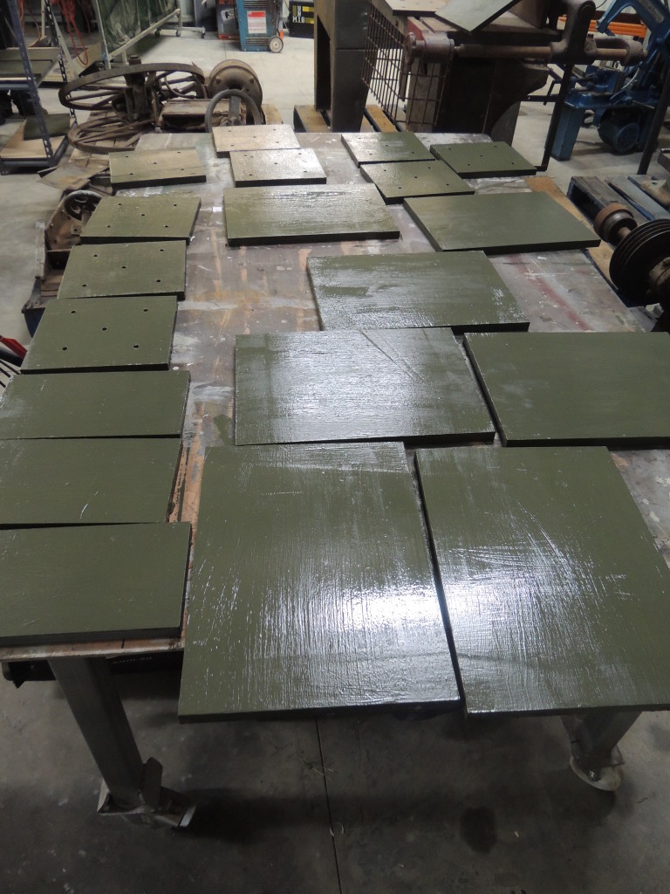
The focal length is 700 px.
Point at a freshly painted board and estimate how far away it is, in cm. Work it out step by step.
Position in the image: (310, 586)
Opposite edges: (304, 449), (318, 709)
Size in pixels = √((318 − 304)² + (709 − 449)²) = 260 px
Real size ≈ 42.3 cm
Depth = focal length × real size / size in pixels = 700 × 42.3 / 260 = 113.9 cm
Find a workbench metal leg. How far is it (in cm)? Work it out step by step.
Position in the image: (116, 746)
Opposite edges: (66, 658), (164, 824)
Size in pixels = √((164 − 66)² + (824 − 658)²) = 193 px
Real size ≈ 37.4 cm
Depth = focal length × real size / size in pixels = 700 × 37.4 / 193 = 135.6 cm
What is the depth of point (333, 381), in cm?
144.3
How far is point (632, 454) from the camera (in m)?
1.376
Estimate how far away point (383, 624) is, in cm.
110.3
